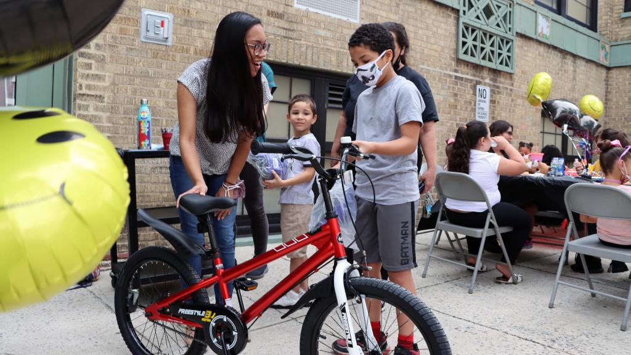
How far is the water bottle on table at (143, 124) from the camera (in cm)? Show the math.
Edges: (144, 98), (144, 149)
Real size ≈ 37.6 cm
Apparent size = 149 − 98 = 51 px
Focal length ≈ 480 px
Distance from the camera = focal length × real size / apparent size = 480 × 37.6 / 51 = 353.9 cm
